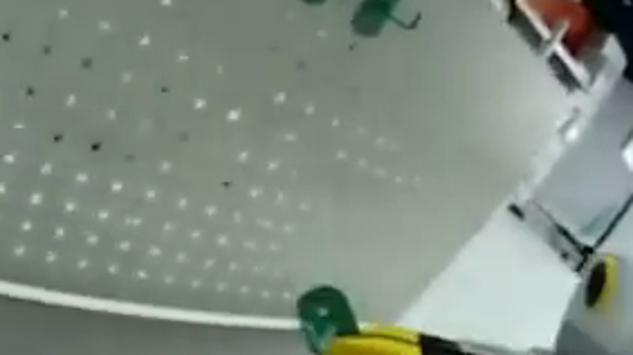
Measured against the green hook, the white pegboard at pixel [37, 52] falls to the left in the image.
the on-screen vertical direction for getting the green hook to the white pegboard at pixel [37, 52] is up
